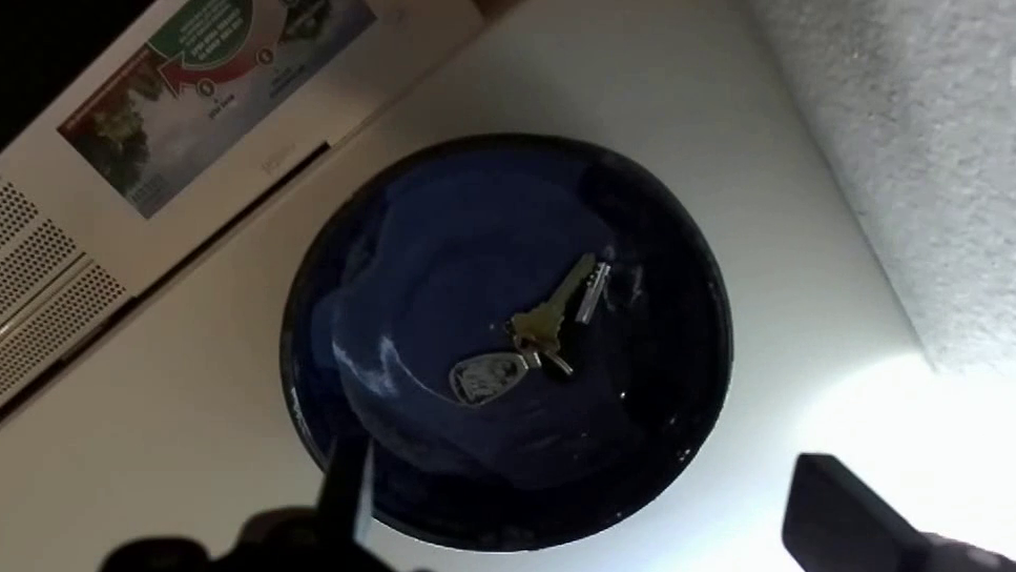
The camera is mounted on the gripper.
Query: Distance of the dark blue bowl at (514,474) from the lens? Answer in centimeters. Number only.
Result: 39.0
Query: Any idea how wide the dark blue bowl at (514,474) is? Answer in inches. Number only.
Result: 7.2
